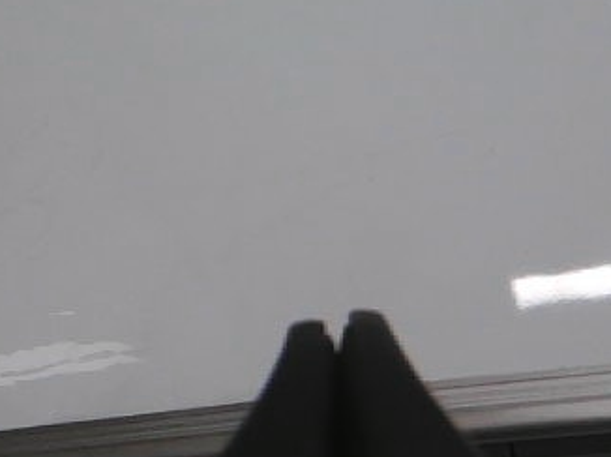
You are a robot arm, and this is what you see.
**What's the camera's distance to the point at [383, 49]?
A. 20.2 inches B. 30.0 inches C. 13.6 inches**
C

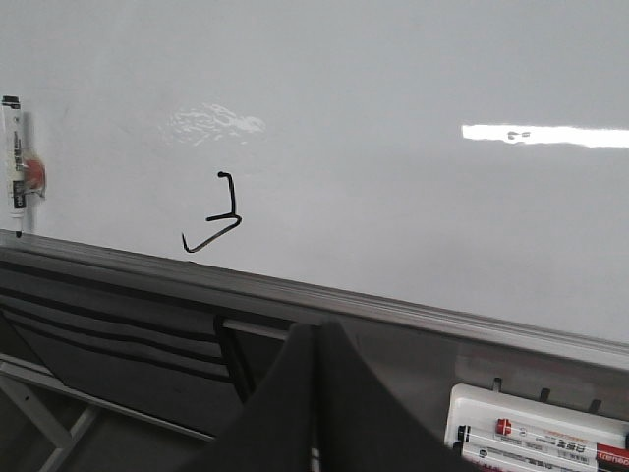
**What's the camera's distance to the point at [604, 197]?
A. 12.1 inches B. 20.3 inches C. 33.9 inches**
A

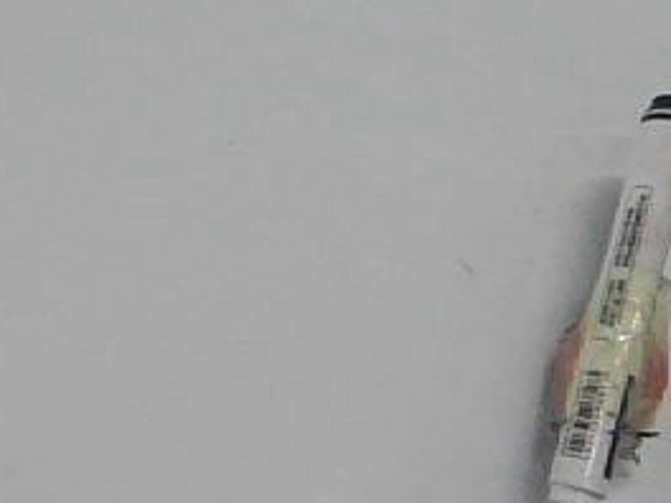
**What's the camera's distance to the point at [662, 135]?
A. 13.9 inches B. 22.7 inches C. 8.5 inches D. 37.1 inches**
A

